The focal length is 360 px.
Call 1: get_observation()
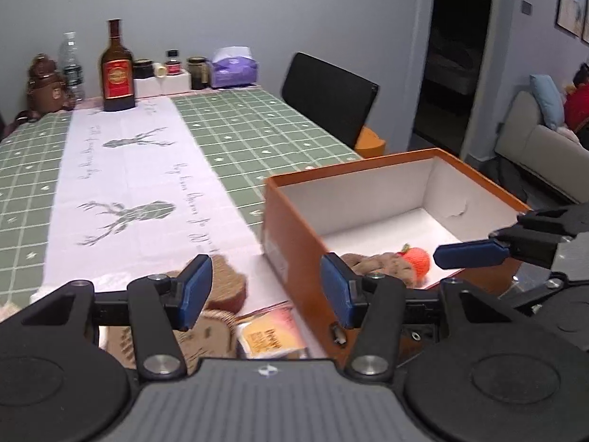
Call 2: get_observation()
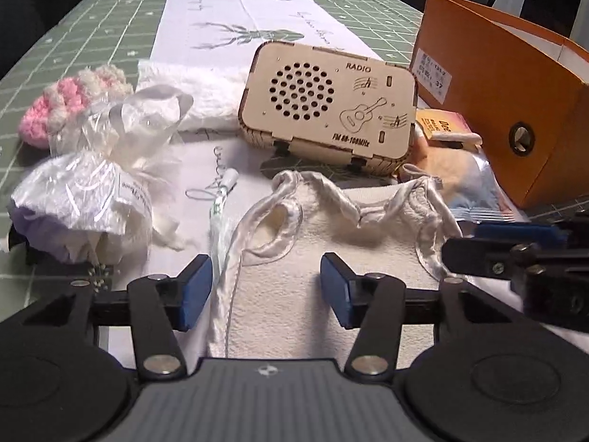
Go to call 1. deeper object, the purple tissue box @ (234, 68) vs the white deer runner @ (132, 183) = the purple tissue box
